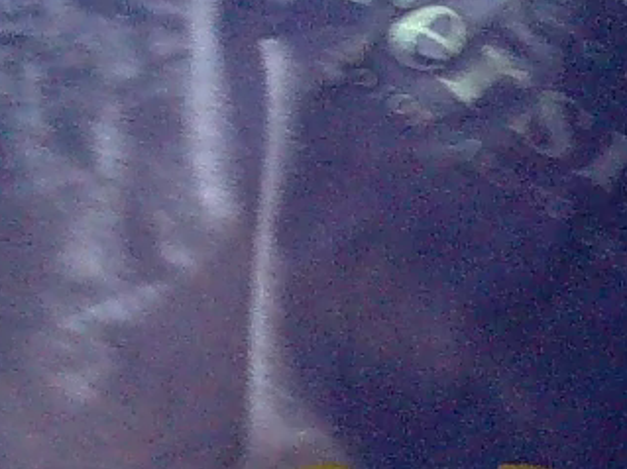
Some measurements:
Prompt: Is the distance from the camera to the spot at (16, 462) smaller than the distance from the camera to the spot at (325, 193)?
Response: yes

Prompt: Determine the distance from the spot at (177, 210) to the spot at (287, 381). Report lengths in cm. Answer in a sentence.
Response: In the real scene, the spot at (177, 210) and the spot at (287, 381) are separated by 6.3 centimeters, point to point.

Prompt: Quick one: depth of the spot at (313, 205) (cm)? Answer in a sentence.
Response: Relative to the camera, the spot at (313, 205) sits at a depth of 23.9 centimeters.

